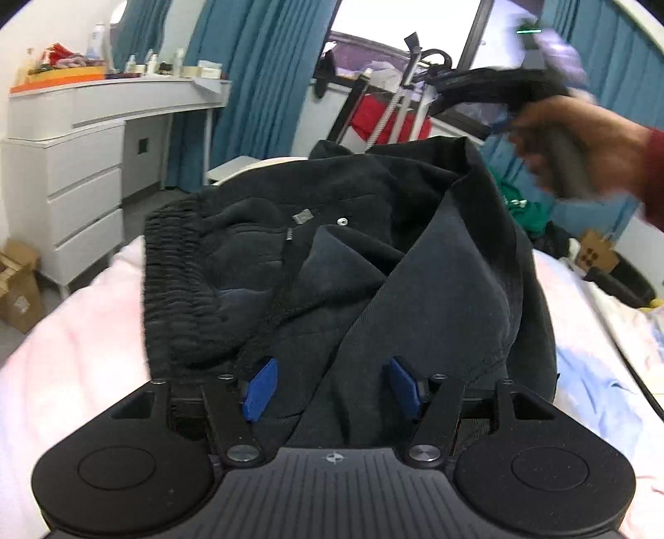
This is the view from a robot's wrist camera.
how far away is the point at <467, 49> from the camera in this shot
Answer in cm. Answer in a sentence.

Looking through the camera, the point at <467, 49> is about 136.1 cm away.

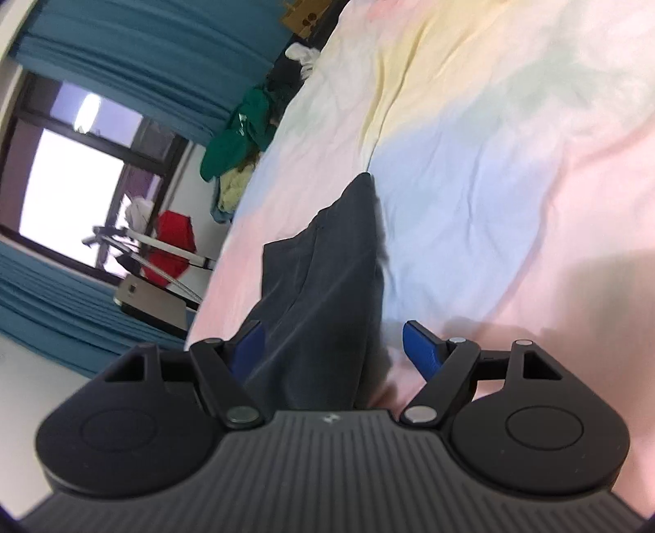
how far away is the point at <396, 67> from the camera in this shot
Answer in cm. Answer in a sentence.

Looking through the camera, the point at <396, 67> is about 36.5 cm away.

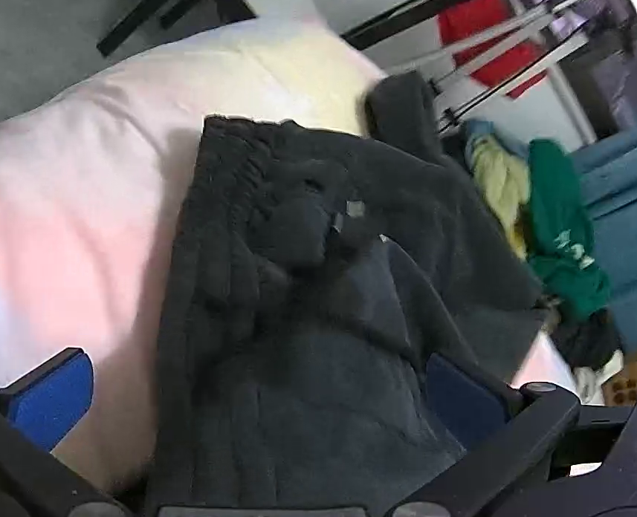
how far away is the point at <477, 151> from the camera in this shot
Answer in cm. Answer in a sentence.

Looking through the camera, the point at <477, 151> is about 172.4 cm away.

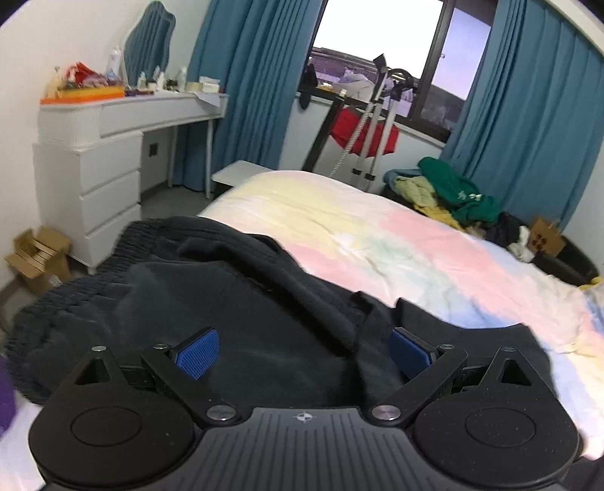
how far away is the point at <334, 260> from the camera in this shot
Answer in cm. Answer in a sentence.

Looking through the camera, the point at <334, 260> is about 47.4 cm away.

